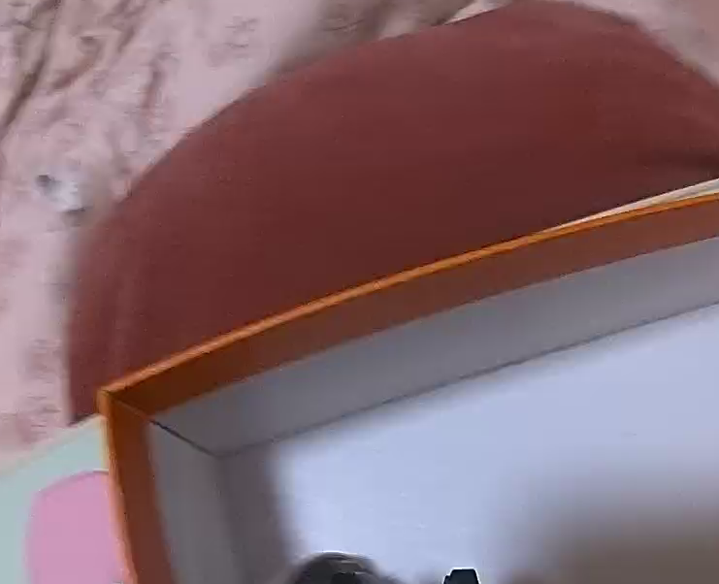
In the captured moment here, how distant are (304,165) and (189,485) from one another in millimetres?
121

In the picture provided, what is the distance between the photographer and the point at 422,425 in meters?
0.171

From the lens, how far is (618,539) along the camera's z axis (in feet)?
0.479

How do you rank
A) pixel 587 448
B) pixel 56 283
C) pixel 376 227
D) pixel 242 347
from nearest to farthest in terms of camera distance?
1. pixel 242 347
2. pixel 587 448
3. pixel 376 227
4. pixel 56 283

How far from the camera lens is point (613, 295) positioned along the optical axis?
14.7 cm

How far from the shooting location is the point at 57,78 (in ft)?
1.791

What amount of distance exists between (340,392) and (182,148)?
143mm

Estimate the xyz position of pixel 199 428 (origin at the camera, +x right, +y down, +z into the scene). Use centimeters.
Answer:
(-4.2, 3.4, 14.8)

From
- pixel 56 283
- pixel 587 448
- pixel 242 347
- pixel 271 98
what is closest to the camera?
pixel 242 347

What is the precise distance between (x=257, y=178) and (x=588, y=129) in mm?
121

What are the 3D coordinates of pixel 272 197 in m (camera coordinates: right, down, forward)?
(-0.031, -0.034, 0.212)

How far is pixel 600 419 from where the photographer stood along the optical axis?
0.535 ft

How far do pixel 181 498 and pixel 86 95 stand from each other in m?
0.471

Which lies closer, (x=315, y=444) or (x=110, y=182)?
(x=315, y=444)

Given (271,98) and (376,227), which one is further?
(271,98)

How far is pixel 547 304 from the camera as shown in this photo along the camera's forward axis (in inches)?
5.62

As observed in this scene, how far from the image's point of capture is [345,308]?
123 mm

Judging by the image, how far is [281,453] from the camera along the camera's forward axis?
172 millimetres

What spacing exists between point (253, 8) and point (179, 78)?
0.075 meters

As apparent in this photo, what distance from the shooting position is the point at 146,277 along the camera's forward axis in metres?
0.217

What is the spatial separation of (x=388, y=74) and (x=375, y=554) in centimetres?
17.7

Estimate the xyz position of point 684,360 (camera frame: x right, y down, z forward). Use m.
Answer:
(0.100, 0.017, 0.166)
